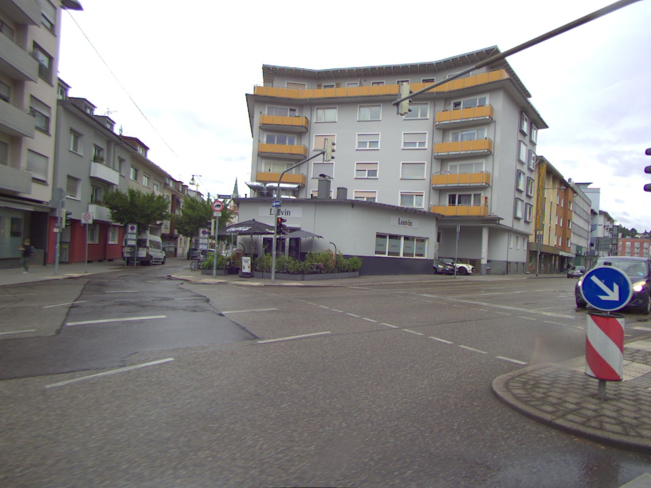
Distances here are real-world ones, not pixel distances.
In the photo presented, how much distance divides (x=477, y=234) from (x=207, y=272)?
27.6m

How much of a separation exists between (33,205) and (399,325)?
928 inches

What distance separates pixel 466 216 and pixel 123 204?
2795 centimetres

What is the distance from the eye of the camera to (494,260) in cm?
3918

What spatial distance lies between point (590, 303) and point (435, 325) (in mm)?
4394

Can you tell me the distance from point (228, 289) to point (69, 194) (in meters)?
19.3

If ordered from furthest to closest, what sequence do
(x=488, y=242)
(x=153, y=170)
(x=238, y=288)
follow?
(x=153, y=170) > (x=488, y=242) > (x=238, y=288)

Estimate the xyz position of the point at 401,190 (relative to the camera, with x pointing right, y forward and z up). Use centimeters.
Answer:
(742, 3929, 501)

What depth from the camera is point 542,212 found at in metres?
52.9

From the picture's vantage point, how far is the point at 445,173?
36.6m

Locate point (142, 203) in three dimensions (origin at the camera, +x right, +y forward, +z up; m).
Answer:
(-13.54, 29.14, 2.89)

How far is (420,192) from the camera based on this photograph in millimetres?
38868

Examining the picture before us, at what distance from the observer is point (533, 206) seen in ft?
153

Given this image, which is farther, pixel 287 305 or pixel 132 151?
pixel 132 151

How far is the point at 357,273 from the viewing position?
24.0 m

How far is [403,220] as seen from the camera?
2657 centimetres

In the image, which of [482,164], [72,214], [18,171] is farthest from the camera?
[482,164]

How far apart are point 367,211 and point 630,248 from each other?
2048 centimetres

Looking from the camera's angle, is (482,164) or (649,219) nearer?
(649,219)

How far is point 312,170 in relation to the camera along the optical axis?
41.6 m

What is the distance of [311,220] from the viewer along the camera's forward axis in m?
24.2

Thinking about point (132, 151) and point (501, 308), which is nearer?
point (501, 308)

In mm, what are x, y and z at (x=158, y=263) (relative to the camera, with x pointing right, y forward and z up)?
(-13765, 32415, -1532)
